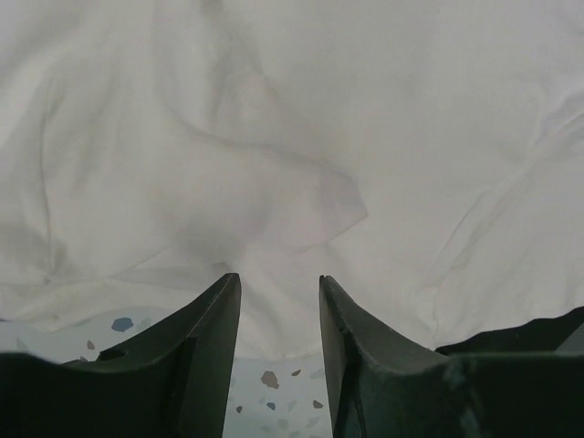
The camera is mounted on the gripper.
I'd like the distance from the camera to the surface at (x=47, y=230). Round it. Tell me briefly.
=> The depth of the surface at (x=47, y=230) is 0.22 meters.
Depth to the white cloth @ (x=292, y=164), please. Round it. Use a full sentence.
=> The camera is separated from the white cloth @ (x=292, y=164) by 0.22 meters.
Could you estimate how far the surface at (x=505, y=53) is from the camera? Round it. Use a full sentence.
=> From the lens, the surface at (x=505, y=53) is about 0.21 meters away.
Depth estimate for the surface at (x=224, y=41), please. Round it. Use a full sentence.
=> The surface at (x=224, y=41) has a depth from the camera of 0.19 meters.
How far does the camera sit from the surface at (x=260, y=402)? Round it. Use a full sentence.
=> The z-distance from the camera to the surface at (x=260, y=402) is 0.31 meters.
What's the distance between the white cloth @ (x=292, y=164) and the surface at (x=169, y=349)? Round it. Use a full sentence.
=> The vector from the white cloth @ (x=292, y=164) to the surface at (x=169, y=349) has a length of 0.16 meters.
